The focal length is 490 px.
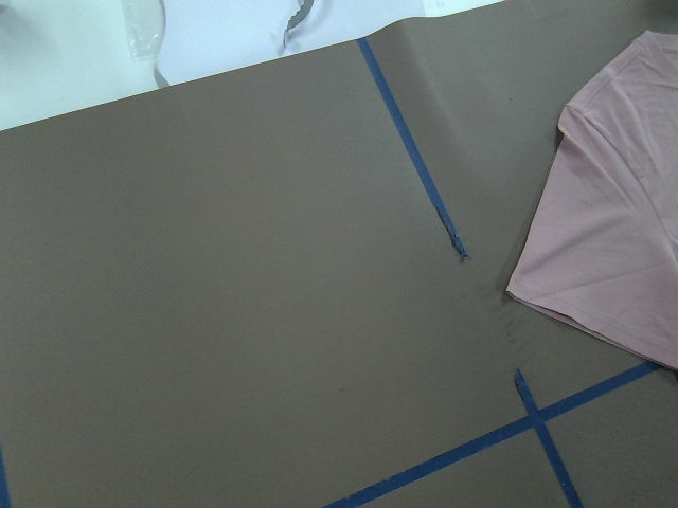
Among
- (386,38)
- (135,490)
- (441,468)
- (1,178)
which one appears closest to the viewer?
(135,490)

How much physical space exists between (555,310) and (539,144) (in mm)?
169

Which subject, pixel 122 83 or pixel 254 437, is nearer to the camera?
pixel 254 437

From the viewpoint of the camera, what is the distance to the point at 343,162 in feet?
1.524

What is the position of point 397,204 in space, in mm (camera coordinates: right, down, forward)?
(54, -48, 456)

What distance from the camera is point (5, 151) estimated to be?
0.436m

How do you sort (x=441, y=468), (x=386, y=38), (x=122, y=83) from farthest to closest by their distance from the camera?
(x=122, y=83), (x=386, y=38), (x=441, y=468)

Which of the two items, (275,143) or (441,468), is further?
(275,143)

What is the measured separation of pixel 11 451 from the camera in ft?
1.200

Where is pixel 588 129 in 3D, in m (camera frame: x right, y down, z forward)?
(0.254, -0.130, 0.503)

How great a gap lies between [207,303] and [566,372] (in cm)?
31.2

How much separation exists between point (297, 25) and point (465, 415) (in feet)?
1.627

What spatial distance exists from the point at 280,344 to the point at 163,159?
7.87 inches

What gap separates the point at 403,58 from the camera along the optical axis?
19.96 inches

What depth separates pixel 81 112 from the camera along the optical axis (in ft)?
1.492

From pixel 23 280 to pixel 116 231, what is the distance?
0.082m

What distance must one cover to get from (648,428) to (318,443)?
0.919ft

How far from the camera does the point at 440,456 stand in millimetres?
393

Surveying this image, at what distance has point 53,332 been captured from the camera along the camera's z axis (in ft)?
1.294

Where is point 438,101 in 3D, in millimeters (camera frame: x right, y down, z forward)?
(99, -157, 495)

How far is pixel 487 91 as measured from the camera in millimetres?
505

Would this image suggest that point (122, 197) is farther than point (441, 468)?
Yes

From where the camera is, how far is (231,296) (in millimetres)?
417
